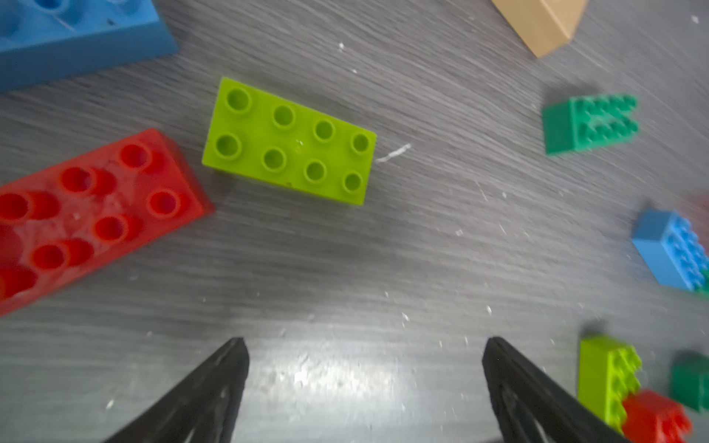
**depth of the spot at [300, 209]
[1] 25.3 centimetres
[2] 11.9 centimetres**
[2]

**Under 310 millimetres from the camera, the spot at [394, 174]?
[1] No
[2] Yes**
[2]

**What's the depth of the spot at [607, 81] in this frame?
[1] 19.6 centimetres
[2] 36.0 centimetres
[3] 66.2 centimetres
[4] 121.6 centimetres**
[1]

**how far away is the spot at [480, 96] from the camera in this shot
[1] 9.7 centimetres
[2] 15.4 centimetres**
[2]

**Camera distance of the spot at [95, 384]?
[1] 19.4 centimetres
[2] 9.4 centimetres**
[2]

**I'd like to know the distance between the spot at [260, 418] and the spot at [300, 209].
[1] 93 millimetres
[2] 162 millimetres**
[1]

